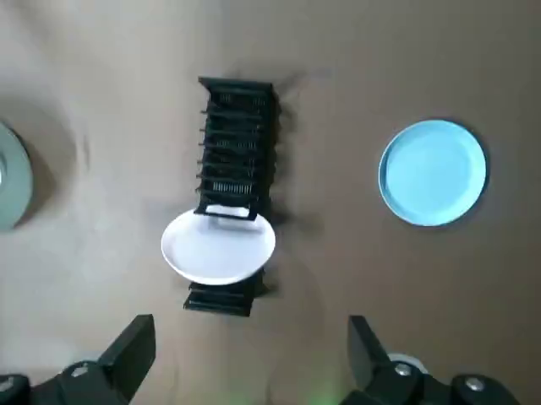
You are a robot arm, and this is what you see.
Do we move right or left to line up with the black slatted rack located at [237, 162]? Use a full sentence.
With the gripper as reference, the black slatted rack sits to the left.
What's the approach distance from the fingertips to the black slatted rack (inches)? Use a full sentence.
The fingertips would draw even with the black slatted rack after a forward move of 16.8 in.
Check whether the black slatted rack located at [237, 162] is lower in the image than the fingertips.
No.
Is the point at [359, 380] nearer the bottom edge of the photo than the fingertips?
Yes.
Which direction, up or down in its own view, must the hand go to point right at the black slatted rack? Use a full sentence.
The gripper, to aim squarely at the black slatted rack, must move in the image up.
